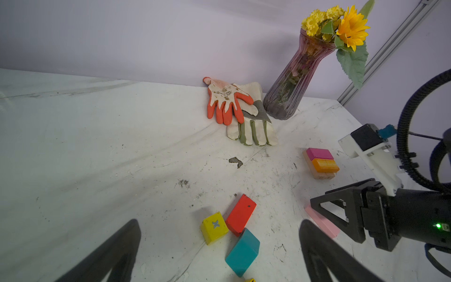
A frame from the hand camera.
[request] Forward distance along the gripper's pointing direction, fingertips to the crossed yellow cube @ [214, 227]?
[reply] It's 9.1 centimetres.
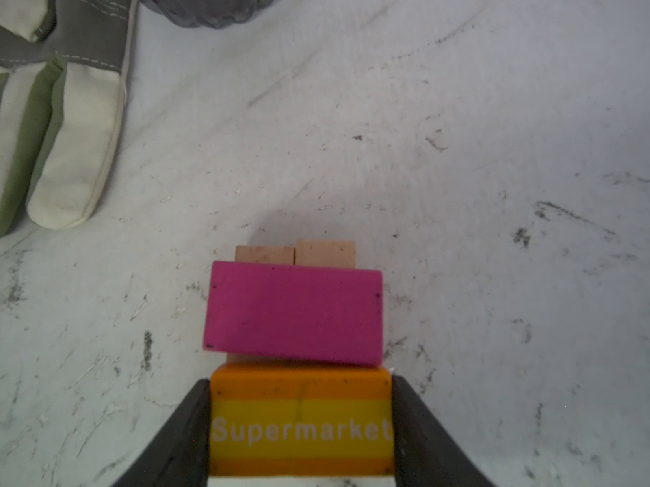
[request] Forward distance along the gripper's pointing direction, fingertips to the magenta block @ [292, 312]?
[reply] It's 1.1 centimetres.
